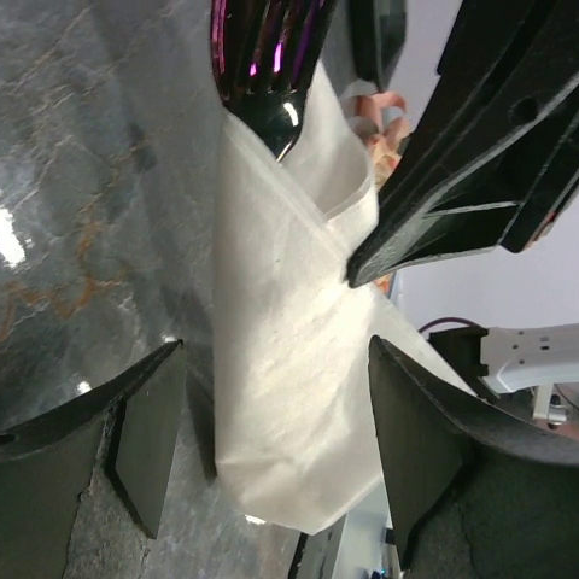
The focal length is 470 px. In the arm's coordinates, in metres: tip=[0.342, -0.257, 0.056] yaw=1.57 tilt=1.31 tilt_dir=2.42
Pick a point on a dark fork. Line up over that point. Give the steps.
Dark fork: at (267, 41)
Going straight down, the gripper lands at: (141, 340)
Offset right in the picture ≈ -0.021 m (measured in the arm's xy plane; from this camera angle, the point appears right of the landing spot)
Offset up in the picture ≈ 0.084 m
Picture right, in the arm's axes = (cos(yaw), sin(yaw)) = (cos(1.57), sin(1.57)) = (0.001, 1.000)
Picture up, in the arm's axes = (-sin(yaw), cos(yaw)) = (-1.000, 0.001)
Move = offset right * picture right + offset up * picture up = -0.021 * (0.001, 1.000) + 0.084 * (-1.000, 0.001) = (-0.084, -0.021) m
Goal = tip + move = (0.342, -0.257) + (-0.084, -0.021) = (0.258, -0.278) m
Length of the move = sqrt((-0.084)^2 + (-0.021)^2) = 0.087 m
Lined up already (within 0.02 m)? 0.087 >= 0.02, so no
